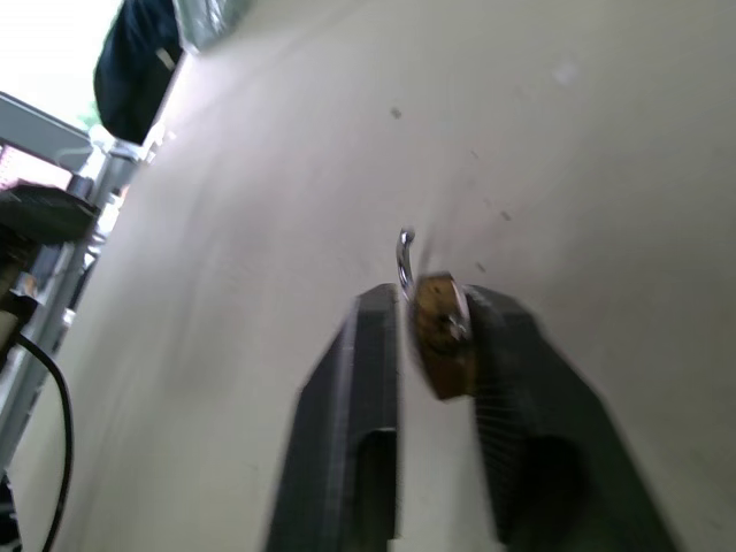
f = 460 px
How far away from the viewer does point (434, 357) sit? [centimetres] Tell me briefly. Estimated at 9 centimeters.
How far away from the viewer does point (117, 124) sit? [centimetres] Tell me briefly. Estimated at 93 centimeters.
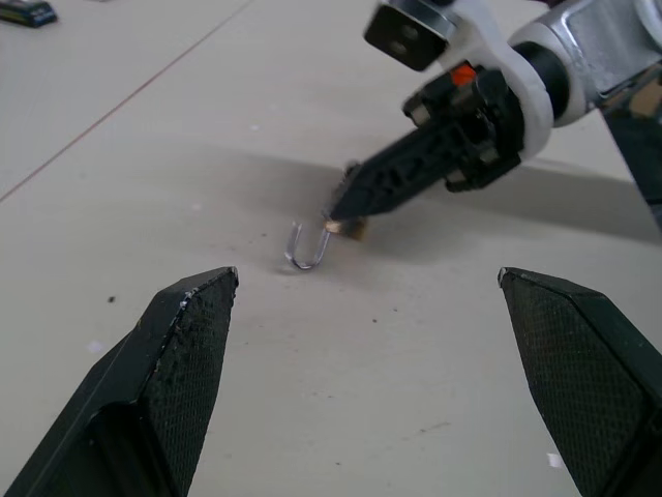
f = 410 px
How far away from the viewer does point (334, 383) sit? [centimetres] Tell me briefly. Estimated at 16 centimeters.
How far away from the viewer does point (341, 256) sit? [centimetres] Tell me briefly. Estimated at 21 centimeters.
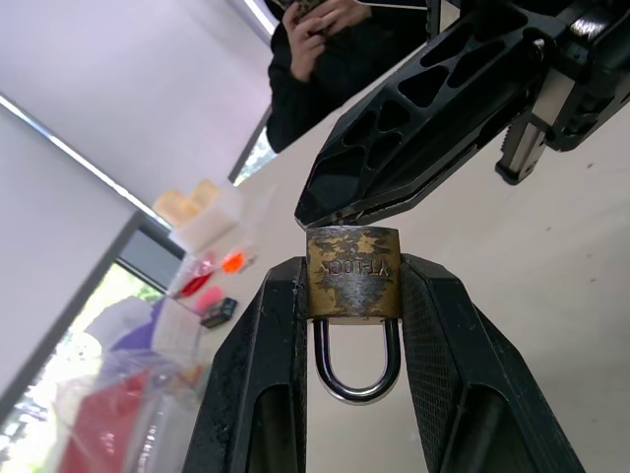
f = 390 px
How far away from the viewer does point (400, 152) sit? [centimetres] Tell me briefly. Estimated at 9 centimeters.
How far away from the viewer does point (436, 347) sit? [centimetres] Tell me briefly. Estimated at 7 centimeters.
